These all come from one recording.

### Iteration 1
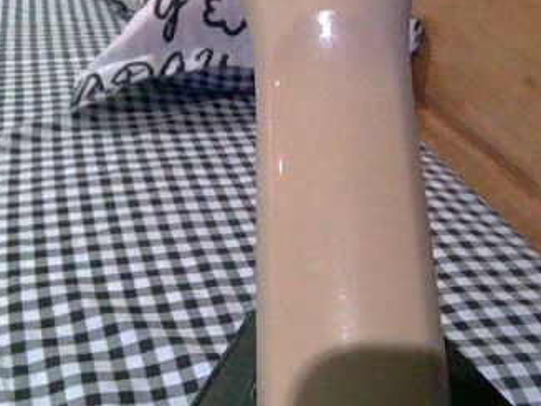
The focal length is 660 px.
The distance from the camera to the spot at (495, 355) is 48 centimeters.
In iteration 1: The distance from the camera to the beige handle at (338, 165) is 8 centimeters.

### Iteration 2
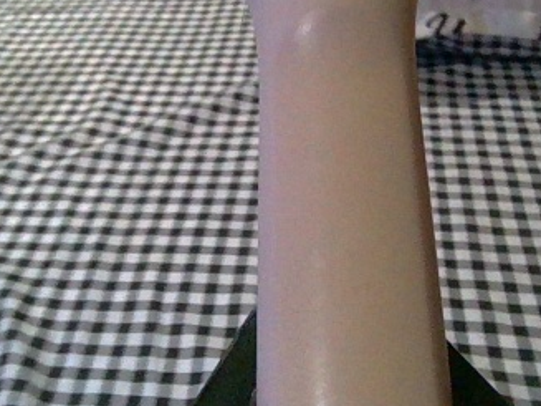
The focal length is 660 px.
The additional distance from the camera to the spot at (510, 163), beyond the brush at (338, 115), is 52 centimeters.
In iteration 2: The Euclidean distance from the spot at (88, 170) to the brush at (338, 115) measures 59 centimeters.
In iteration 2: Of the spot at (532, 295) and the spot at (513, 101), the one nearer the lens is the spot at (532, 295).
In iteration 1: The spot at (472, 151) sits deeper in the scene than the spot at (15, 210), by 14 centimeters.
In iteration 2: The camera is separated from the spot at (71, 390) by 46 centimeters.
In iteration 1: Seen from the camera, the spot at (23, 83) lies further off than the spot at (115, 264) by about 28 centimeters.
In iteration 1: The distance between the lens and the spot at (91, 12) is 104 centimeters.
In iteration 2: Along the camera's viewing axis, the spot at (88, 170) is 65 centimeters out.
